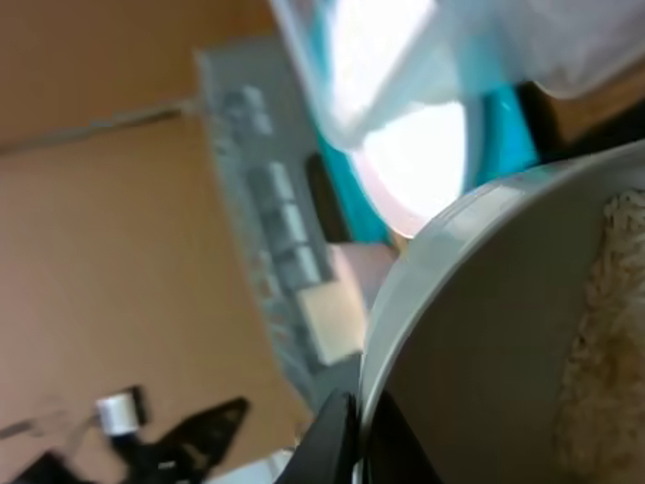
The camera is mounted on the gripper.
Okay, how far behind pixel (467, 162) does pixel (174, 376) sit? Give it in m. Reply in plain English.
My estimate is 0.714 m.

How far is it from pixel (467, 162) over to pixel (54, 151)? Give it in m. Reply in plain English.
~0.924 m

Along the viewing direction, how far away is pixel (6, 147)? Give it in m. Reply in plain English.
The camera is 0.883 m from pixel (6, 147).

What's the depth to pixel (481, 103)? Give it in m. Reply in plain English.
I'd estimate 0.237 m.

Is pixel (54, 151) in excess of 0.48 m from the lens?
Yep.

Estimate depth: pixel (3, 209). Give it in m. Reply in plain English.
0.912 m, roughly.

depth of pixel (160, 291)
Give it in m. Reply in plain English.
Close to 0.963 m.

